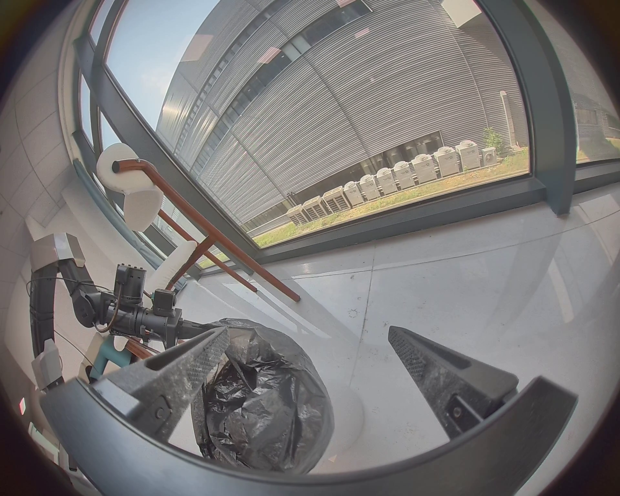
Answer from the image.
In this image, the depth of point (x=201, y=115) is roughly 0.521 metres.
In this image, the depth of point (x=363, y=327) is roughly 0.409 metres.
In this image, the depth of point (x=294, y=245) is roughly 0.849 metres.
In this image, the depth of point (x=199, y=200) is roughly 0.835 metres.
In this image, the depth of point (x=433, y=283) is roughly 0.370 metres.
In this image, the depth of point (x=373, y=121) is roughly 0.410 metres.
